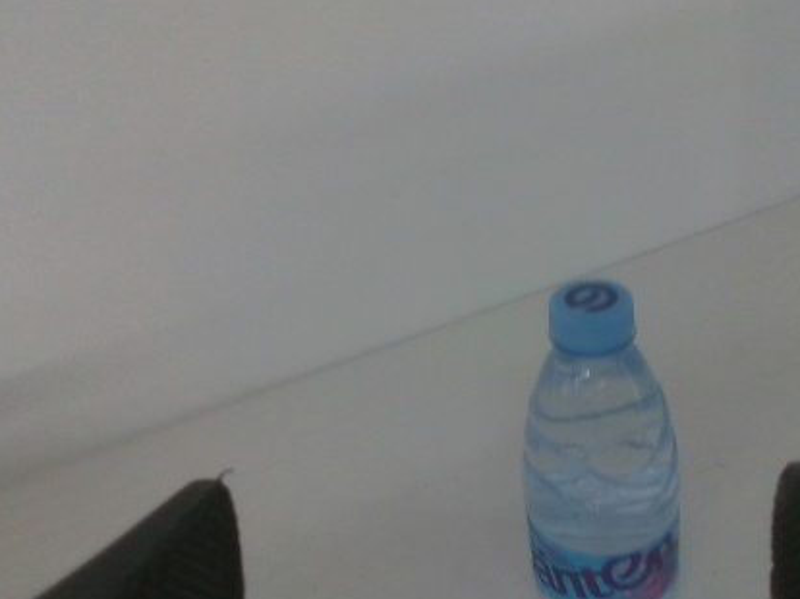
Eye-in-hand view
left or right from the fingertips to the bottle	Right.
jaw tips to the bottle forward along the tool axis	7.6 inches.
